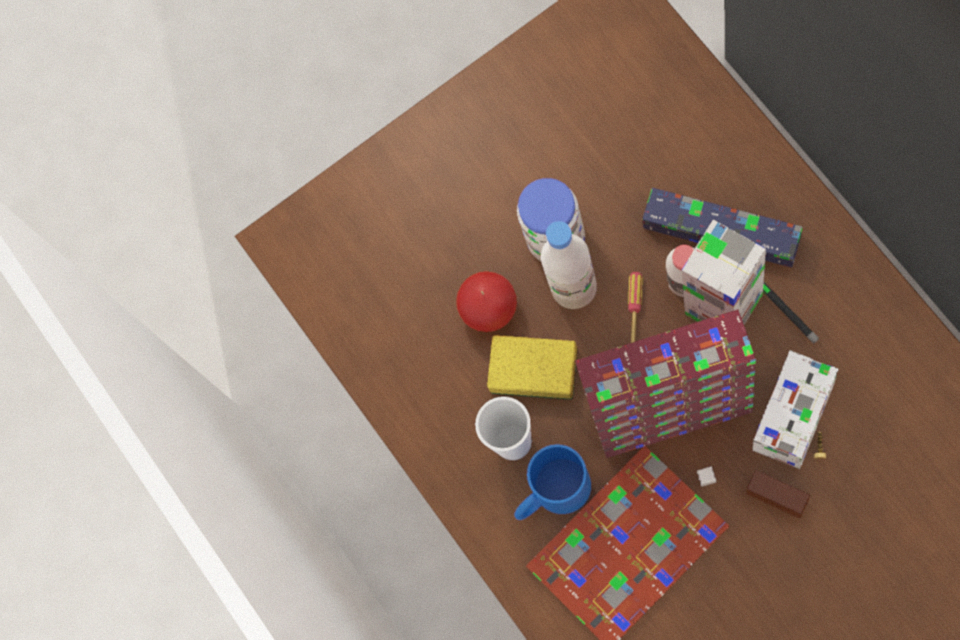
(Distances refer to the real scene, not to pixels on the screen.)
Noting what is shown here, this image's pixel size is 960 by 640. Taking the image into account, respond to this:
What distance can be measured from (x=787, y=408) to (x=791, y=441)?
1.64 inches

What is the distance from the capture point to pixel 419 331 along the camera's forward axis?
2437mm

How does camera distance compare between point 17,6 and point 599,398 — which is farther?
point 17,6

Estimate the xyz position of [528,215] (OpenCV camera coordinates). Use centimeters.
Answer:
(6.1, -13.1, 231.4)

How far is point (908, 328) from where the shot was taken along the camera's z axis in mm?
2354

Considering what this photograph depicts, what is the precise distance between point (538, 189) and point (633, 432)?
32.8 cm

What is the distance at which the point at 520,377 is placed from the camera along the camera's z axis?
2.37m

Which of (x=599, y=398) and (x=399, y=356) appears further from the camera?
(x=399, y=356)

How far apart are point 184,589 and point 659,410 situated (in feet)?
3.84

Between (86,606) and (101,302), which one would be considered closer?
(101,302)

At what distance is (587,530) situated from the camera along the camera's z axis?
7.642 ft

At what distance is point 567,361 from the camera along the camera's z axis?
7.759 feet

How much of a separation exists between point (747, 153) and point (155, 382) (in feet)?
2.72

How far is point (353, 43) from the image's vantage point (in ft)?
10.76

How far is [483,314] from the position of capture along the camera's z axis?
7.754ft

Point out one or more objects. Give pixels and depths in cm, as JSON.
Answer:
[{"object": "box", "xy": [794, 409], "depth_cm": 227.3}, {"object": "sponge", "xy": [532, 367], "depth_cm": 236.9}]

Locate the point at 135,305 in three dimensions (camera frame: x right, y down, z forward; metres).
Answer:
(-0.597, -0.025, 3.202)

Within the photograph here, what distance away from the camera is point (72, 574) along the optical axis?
3091 millimetres
